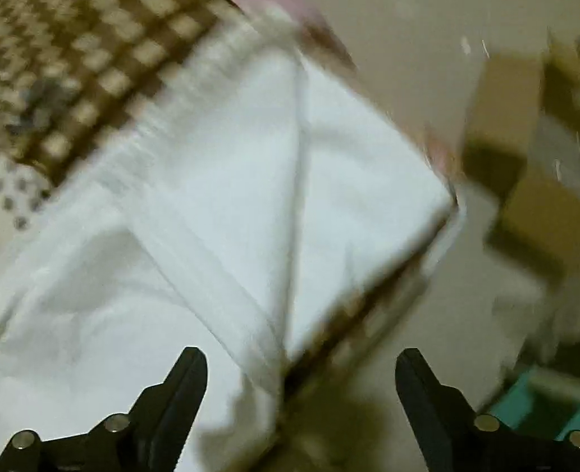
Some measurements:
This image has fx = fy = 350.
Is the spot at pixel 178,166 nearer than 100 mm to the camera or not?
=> No.
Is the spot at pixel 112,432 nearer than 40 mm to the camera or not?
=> No.
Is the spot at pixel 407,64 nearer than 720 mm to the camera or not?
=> Yes.
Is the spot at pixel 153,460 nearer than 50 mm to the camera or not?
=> No.
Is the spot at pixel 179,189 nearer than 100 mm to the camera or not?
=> No.
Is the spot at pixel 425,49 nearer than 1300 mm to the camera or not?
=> Yes.
